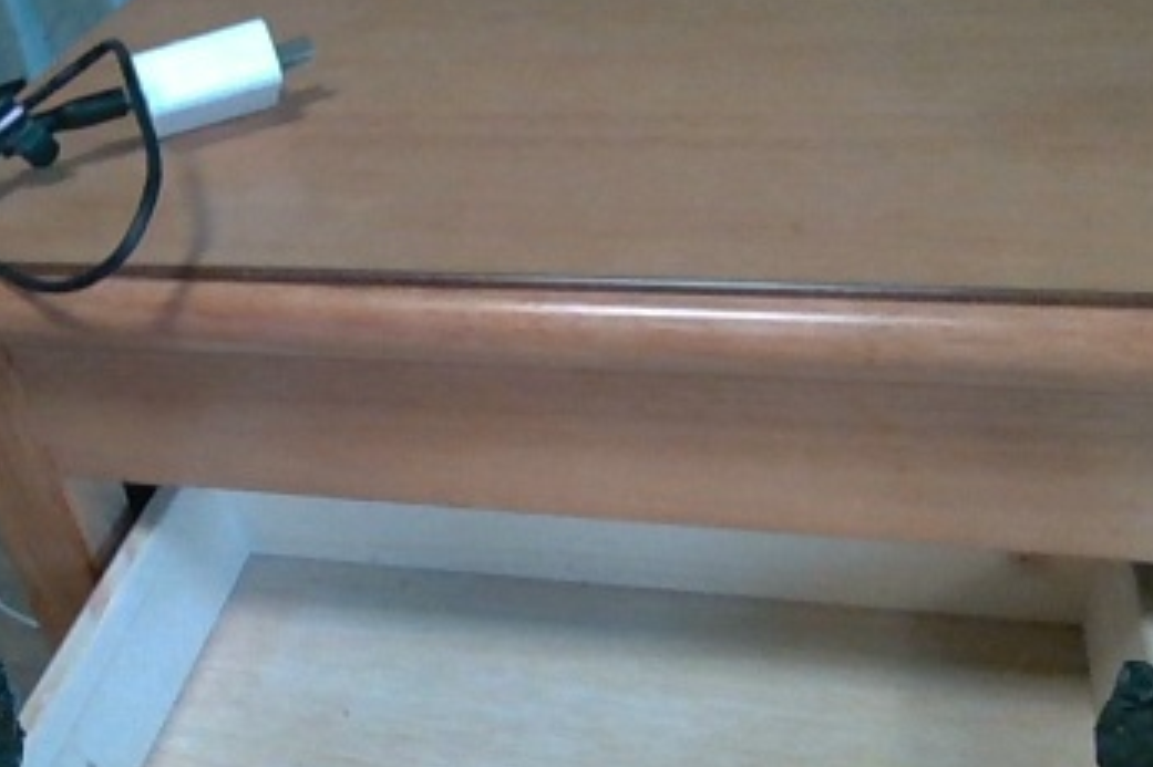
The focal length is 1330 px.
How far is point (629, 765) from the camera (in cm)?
46.7
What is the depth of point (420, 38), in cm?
50.7
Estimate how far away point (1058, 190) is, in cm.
35.9
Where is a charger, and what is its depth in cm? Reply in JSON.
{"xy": [214, 78], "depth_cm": 44.1}
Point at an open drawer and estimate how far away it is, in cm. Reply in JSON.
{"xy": [131, 685], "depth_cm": 48.2}
